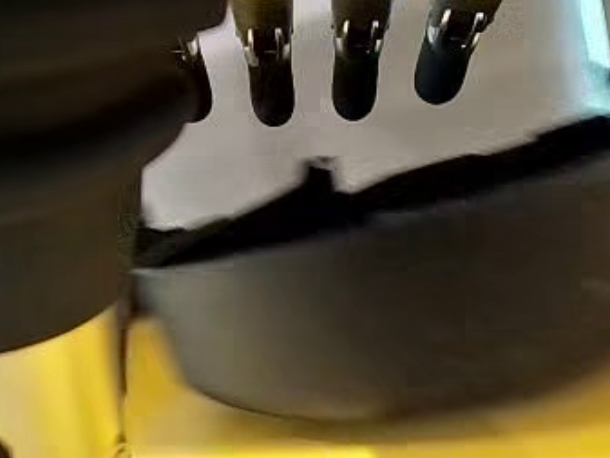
Need depth of the surface at (589, 288) from the camera. Answer in cm. Format: JSON
Answer:
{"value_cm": 14.4}
which is nearer, the surface at (102, 332) or the surface at (547, 218)
Format: JSON
Answer:
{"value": "surface at (102, 332)"}
Estimate depth: the surface at (265, 24). Answer in cm. Format: JSON
Answer:
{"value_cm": 15.8}
